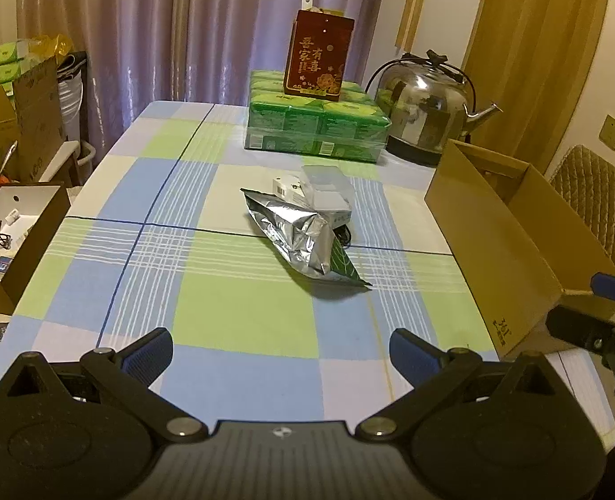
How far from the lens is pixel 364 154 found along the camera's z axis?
24.72 inches

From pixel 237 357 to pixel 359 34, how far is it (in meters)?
1.549

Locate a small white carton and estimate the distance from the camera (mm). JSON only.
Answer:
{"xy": [285, 186], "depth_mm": 476}

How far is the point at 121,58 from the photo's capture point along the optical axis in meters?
1.196

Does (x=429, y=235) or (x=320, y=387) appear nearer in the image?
(x=320, y=387)

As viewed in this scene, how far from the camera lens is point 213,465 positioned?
48 millimetres

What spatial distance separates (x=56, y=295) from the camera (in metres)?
0.295

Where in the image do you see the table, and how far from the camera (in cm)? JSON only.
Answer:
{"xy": [243, 318], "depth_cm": 33.6}

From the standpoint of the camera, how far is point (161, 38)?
1.168m

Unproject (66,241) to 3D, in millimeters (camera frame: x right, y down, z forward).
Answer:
(-313, -11, 351)

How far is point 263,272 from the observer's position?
39.0 cm

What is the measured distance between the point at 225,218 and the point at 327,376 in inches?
10.01

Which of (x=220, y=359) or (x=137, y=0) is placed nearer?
(x=220, y=359)

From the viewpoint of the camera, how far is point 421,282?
0.430 m

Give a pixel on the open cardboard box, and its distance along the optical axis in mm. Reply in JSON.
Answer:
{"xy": [506, 238], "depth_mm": 365}

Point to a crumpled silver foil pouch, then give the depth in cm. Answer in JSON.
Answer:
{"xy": [303, 238], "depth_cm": 39.1}

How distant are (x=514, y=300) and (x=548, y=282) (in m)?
0.060

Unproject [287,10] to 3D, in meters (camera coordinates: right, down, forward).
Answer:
(-0.071, -1.092, 1.229)

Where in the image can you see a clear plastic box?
(326, 186)

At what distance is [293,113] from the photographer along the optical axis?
0.552m

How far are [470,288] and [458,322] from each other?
0.072 m

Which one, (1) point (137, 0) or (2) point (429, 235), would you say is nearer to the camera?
(2) point (429, 235)

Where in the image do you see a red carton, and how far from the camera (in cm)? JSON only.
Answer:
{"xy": [318, 58], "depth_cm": 53.4}
